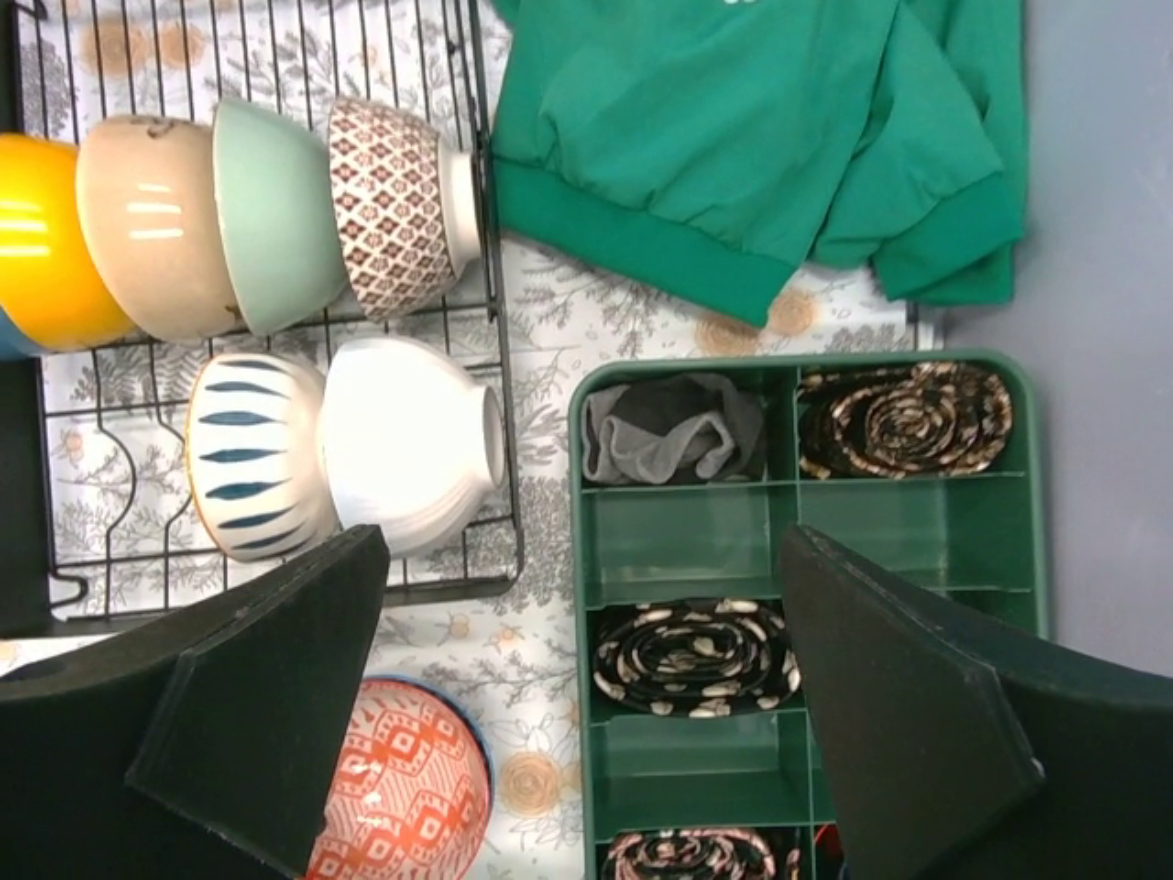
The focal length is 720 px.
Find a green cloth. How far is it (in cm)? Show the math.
Location: (734, 129)
Edges: (497, 163), (1025, 163)
Size in pixels = 1025 - 497 = 528 px
Actual size ≈ 29.7 cm
Depth = focal length · actual size / size in pixels = 720 · 29.7 / 528 = 40.5 cm
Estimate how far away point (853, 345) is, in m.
0.445
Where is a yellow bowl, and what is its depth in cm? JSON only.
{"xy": [39, 241], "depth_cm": 33.9}
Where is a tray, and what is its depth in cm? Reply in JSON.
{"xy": [1034, 550], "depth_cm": 35.7}
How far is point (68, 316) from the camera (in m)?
0.360
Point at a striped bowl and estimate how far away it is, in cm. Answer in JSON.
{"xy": [250, 455], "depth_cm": 32.8}
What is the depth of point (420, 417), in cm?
33.4
